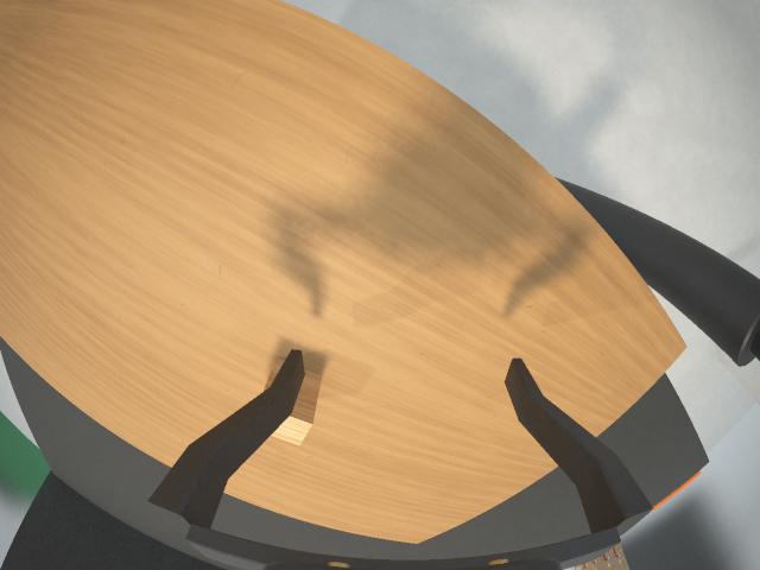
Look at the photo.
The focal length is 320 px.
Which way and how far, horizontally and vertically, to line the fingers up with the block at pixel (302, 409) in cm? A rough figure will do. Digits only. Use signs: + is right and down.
-5, 3

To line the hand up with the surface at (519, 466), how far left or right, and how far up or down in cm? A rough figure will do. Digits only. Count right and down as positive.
11, 15

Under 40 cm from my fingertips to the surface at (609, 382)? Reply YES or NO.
YES.

